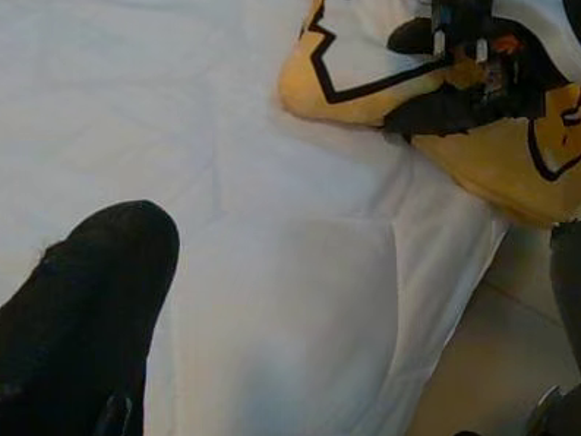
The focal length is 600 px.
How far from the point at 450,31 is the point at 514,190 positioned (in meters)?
0.158

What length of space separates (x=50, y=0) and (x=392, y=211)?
0.239 m

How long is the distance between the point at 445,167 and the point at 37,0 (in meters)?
0.260

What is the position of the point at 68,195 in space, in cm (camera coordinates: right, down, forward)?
(-10.8, -1.1, 29.4)

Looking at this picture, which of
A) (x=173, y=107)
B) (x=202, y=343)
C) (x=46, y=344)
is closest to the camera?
(x=46, y=344)

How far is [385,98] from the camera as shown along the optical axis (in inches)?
11.68

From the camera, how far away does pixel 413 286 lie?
0.318m

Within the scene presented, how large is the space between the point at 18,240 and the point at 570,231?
0.833 feet

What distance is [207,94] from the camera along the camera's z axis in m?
0.322

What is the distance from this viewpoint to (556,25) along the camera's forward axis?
0.737 ft

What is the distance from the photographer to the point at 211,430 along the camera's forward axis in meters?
0.257

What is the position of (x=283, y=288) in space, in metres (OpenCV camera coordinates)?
(-0.003, 0.033, 0.284)

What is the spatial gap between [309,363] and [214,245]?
0.070 m

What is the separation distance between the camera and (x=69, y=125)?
0.313m

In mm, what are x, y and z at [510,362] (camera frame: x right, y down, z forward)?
(323, 212, 881)

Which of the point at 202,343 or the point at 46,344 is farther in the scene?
the point at 202,343

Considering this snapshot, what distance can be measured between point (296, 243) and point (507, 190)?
5.61 inches

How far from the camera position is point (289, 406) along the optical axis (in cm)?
27.2

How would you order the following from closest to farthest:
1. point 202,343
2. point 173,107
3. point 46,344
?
point 46,344 → point 202,343 → point 173,107

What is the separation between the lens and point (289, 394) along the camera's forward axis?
273mm

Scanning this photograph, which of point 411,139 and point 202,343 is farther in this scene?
point 411,139

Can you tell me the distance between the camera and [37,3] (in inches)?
14.00
